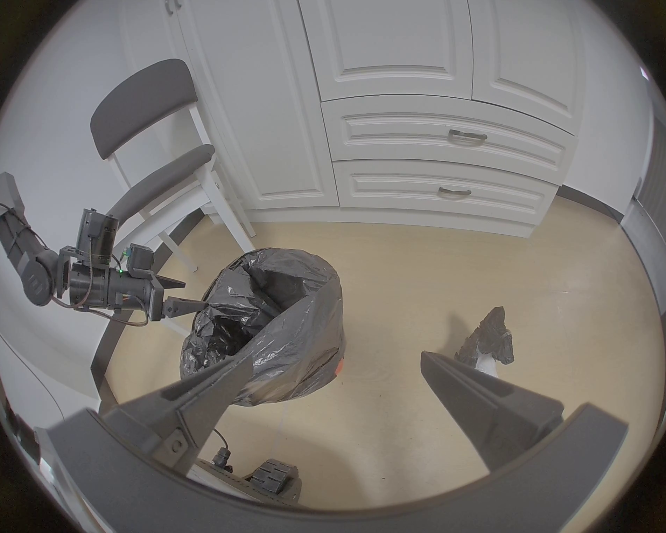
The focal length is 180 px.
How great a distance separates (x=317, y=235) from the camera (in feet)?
2.364

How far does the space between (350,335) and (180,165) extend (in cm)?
51.5

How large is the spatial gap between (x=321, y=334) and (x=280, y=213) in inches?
27.26

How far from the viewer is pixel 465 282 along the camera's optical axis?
18.71 inches

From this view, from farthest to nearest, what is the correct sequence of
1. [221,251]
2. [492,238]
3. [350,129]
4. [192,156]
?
[221,251], [492,238], [350,129], [192,156]

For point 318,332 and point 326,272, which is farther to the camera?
point 326,272

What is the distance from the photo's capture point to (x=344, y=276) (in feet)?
1.879

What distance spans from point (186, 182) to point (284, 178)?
1.353ft

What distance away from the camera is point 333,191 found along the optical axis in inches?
24.61

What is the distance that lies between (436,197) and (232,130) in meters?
0.742

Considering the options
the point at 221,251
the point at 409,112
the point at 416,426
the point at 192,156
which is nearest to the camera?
the point at 192,156

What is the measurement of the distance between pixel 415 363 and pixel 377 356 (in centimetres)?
9.5

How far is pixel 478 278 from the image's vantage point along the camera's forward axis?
0.473 metres

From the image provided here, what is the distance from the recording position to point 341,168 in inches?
21.58

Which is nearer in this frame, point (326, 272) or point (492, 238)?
point (326, 272)

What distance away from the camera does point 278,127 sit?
472mm

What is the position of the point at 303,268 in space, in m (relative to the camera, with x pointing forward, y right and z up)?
(0.282, -0.046, -0.004)

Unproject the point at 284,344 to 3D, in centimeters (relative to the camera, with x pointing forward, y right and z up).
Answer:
(18.3, -5.2, -8.4)

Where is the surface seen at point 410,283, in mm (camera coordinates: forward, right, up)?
(511, 230, -51)

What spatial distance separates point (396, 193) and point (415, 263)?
24.1 cm

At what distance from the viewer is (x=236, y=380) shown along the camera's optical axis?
0.231ft

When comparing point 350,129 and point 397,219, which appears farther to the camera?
point 397,219

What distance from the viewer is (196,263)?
0.758 metres
